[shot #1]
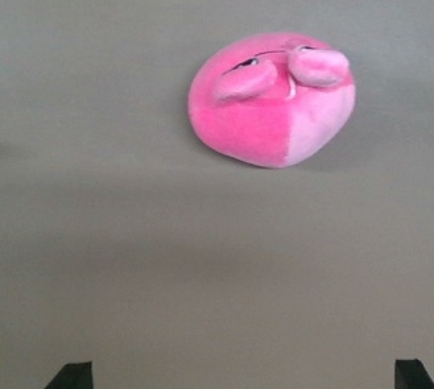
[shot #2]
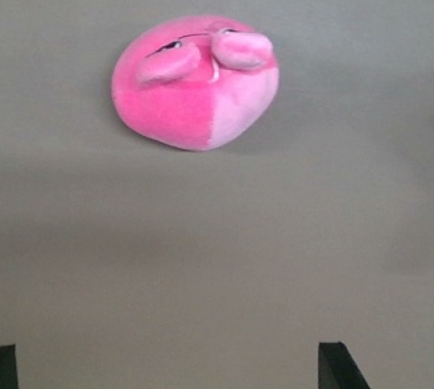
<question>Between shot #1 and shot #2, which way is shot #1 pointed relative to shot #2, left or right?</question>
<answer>left</answer>
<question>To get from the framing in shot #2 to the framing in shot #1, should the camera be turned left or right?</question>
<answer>left</answer>
